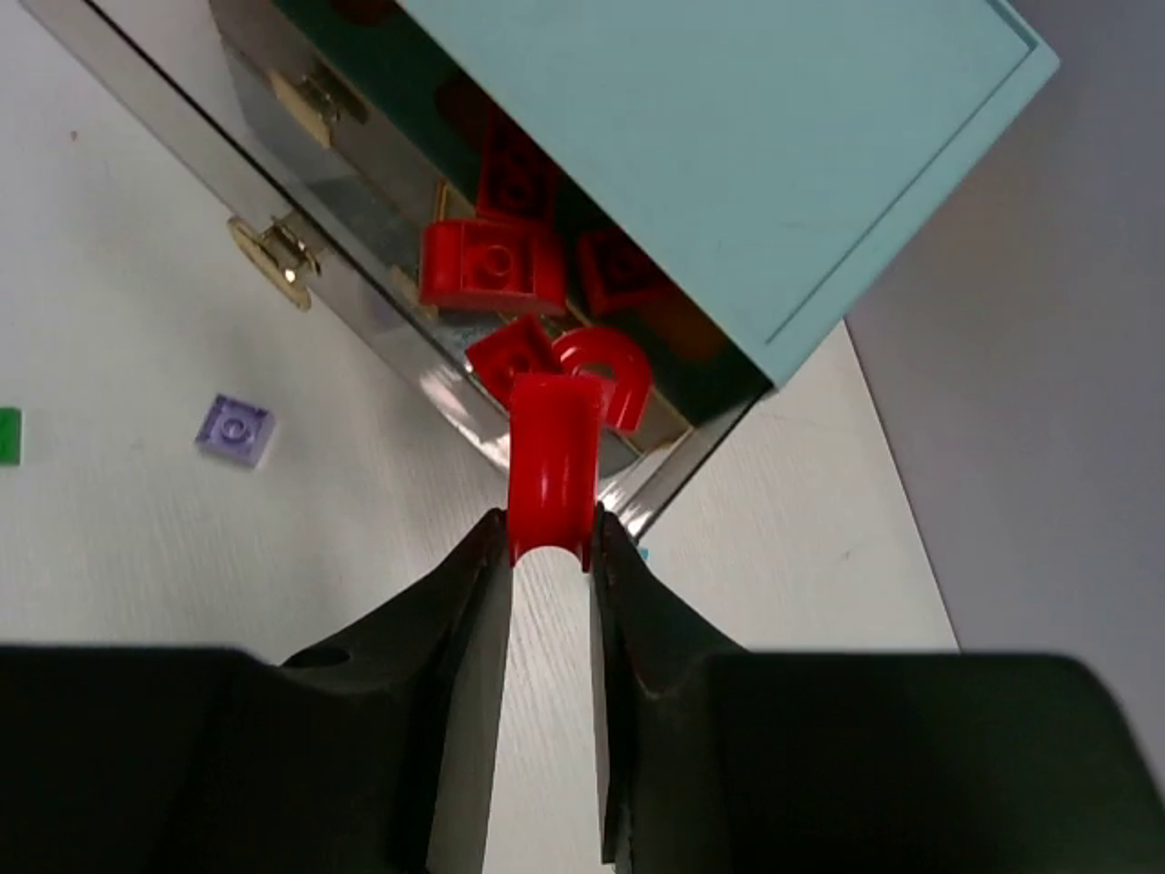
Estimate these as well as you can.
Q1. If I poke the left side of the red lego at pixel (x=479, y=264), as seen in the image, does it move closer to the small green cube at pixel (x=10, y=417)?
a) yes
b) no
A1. b

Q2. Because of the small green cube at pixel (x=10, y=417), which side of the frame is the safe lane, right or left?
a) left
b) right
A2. b

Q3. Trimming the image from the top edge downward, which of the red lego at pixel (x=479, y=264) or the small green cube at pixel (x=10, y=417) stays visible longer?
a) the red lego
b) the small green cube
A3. b

